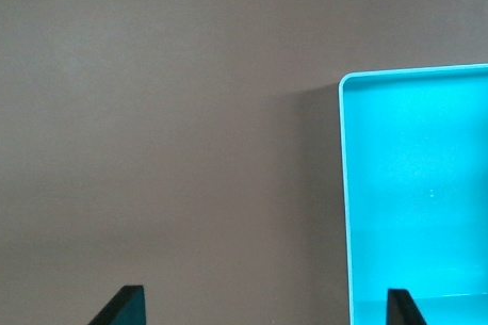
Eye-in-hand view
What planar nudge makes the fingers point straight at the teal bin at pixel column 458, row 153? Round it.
22 cm right, 1 cm up
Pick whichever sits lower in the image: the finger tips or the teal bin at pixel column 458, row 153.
the finger tips
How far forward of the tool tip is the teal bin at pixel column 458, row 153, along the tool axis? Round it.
about 36 cm
